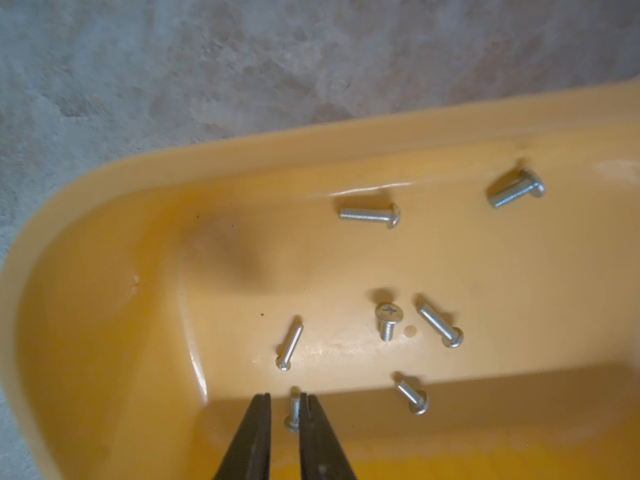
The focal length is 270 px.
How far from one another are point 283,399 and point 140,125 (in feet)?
0.433

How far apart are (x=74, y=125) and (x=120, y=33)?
0.120 feet

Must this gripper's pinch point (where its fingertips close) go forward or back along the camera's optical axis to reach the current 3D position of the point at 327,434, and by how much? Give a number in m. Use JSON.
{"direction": "back", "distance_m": 0.023}

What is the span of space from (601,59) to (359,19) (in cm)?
8.3

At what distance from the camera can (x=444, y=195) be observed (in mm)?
108

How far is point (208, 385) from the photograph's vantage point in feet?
0.414

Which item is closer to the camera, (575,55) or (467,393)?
(575,55)

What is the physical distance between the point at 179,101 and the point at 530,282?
0.156 metres

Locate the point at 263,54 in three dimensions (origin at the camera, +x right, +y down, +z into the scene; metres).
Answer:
(-0.021, -0.061, 0.094)

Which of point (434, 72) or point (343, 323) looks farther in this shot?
point (343, 323)

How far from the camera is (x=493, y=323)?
0.127m

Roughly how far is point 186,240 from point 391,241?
0.083 m

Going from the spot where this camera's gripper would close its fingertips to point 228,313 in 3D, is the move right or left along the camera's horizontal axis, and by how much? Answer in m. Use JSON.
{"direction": "left", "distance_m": 0.031}

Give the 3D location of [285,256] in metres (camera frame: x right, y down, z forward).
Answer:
(-0.015, 0.007, 0.109)

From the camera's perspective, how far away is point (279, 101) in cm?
9.9

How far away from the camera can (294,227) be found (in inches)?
4.16

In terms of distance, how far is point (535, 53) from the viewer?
102 millimetres

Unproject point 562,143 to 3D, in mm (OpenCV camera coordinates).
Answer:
(83, -31, 106)

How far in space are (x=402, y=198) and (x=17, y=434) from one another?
0.237 m

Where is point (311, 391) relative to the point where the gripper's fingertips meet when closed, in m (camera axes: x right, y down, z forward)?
(0.006, 0.018, 0.039)

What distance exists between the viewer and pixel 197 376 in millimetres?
121

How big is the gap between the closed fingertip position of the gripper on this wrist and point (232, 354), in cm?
4.3

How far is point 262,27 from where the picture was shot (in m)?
0.092

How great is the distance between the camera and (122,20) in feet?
0.285

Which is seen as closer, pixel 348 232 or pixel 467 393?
pixel 348 232
